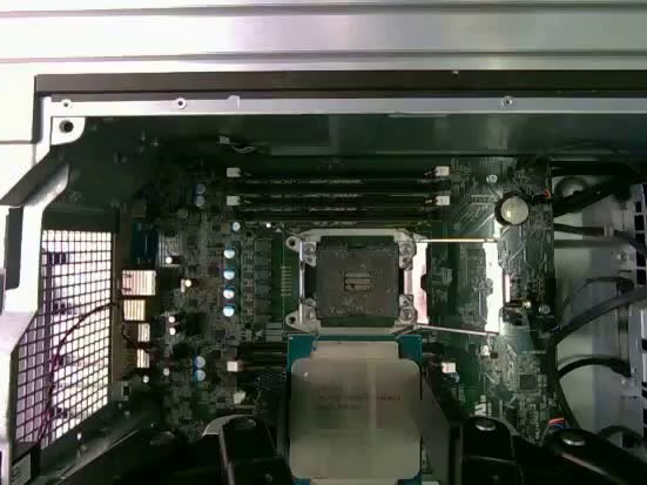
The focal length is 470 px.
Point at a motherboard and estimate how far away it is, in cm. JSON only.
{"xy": [264, 249], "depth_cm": 33.7}
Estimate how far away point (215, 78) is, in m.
0.196
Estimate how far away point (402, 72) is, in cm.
19.4
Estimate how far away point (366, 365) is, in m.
0.151
